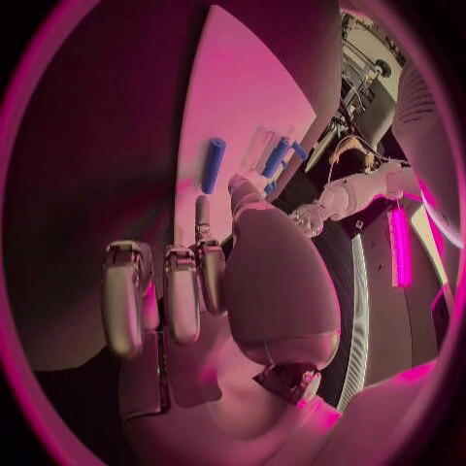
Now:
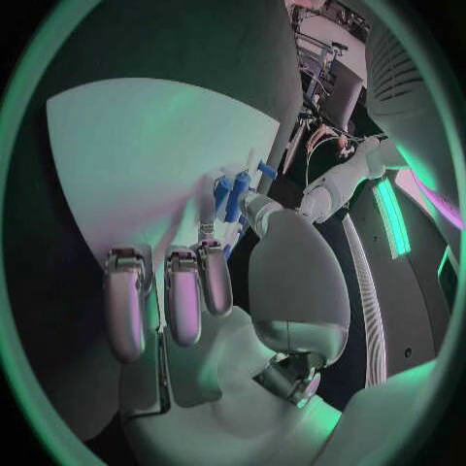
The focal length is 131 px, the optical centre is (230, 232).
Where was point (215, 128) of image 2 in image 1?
[276, 91]
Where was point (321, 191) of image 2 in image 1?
[341, 191]
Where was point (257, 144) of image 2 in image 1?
[296, 123]
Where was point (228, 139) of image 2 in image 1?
[281, 105]
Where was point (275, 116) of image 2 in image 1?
[314, 107]
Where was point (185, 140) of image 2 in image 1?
[259, 88]
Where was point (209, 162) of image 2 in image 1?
[265, 115]
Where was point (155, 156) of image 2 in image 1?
[241, 86]
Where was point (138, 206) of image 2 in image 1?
[219, 113]
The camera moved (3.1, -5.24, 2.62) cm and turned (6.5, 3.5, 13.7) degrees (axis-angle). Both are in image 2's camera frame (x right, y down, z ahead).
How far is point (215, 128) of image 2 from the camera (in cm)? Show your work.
In image 1: (276, 91)
Lens distortion: too large to triangulate
Depth by eye ≈ 11.1 cm
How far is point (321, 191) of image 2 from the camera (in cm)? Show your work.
In image 1: (341, 191)
Lens distortion: too large to triangulate
Depth by eye ≈ 36.7 cm
